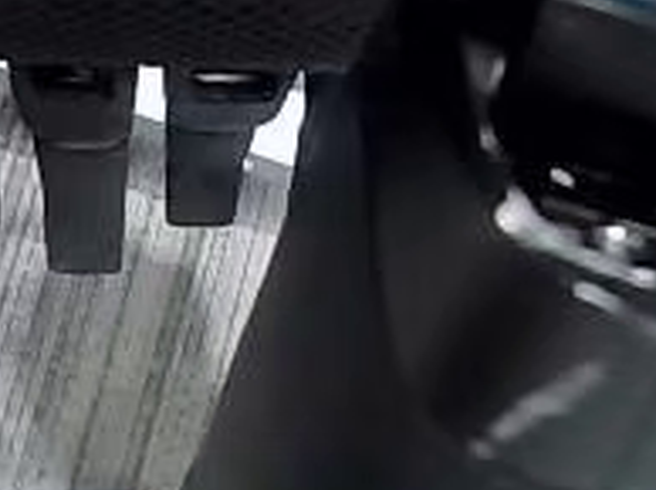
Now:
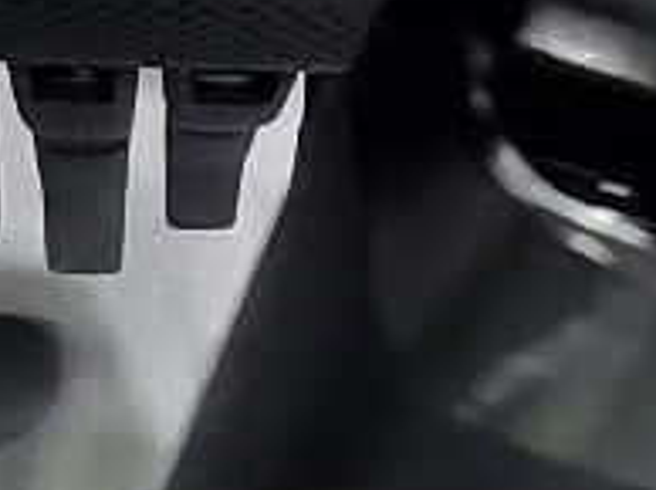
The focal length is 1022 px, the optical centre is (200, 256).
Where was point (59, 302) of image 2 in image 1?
hidden
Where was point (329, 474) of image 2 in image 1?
on the gripper
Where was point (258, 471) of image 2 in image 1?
on the gripper
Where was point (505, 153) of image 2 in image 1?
on the gripper
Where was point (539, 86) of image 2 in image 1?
on the gripper
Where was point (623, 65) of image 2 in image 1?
moved
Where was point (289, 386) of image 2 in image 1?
on the gripper
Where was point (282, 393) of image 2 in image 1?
on the gripper
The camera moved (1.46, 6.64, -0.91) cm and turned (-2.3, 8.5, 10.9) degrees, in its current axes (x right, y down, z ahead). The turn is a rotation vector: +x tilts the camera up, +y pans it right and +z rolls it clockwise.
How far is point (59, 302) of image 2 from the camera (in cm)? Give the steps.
Same point in image 1: hidden, so can't triangulate
Depth ~ 56.6 cm
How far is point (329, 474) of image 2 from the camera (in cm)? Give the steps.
Same point in image 1: it moves with the camera, so can't triangulate
Depth ~ 6.1 cm
